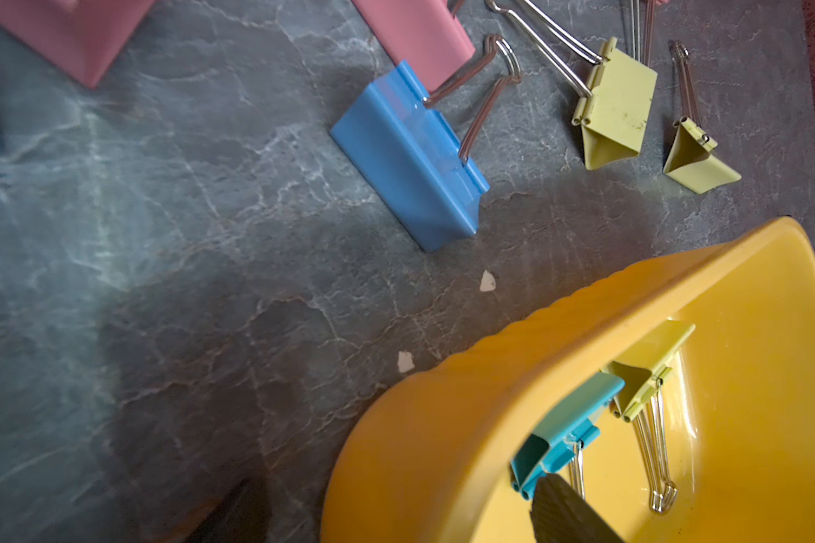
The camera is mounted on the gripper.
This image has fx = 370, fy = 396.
The distance separating the yellow binder clip at x=694, y=166 from the fingertips is 26.4 centimetres.
Centering the tool tip on the pink clip at x=74, y=11 calls for a sideways translation of 6.1 centimetres to the left.
Expressed in the hand's own frame, the displacement to the blue clip at x=395, y=137 is 0.2 centimetres to the left, 7.7 centimetres up and 4.9 centimetres forward.
From where the picture was taken, the pink clip at x=74, y=11 is about 6.7 centimetres away.
